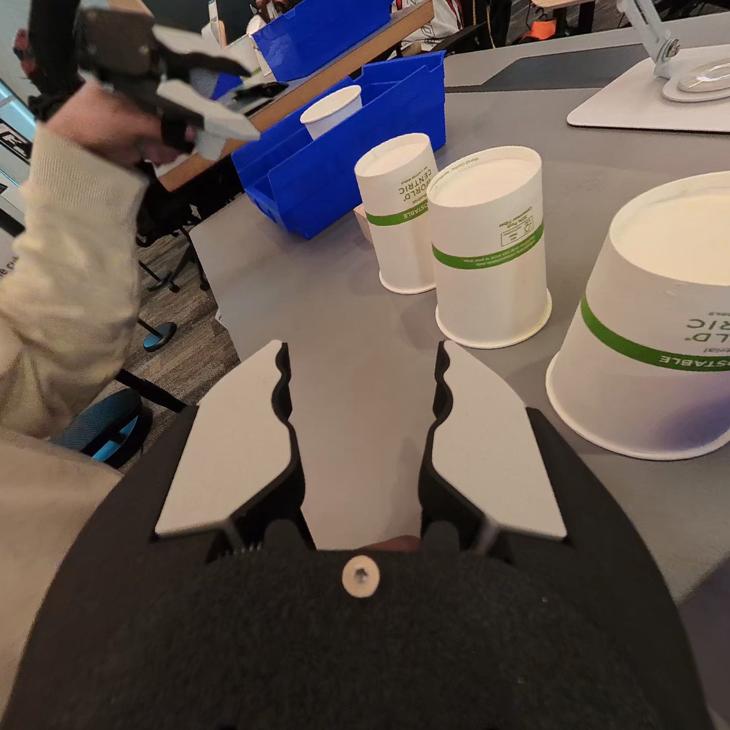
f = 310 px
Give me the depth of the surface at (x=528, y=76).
Roughly 50.6 cm from the viewpoint.
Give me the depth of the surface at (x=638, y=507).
Roughly 15.3 cm from the viewpoint.
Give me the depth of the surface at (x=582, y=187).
Roughly 30.5 cm from the viewpoint.
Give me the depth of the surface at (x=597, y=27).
Roughly 242.0 cm from the viewpoint.
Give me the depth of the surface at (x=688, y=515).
Roughly 14.5 cm from the viewpoint.
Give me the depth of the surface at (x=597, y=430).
Roughly 17.0 cm from the viewpoint.
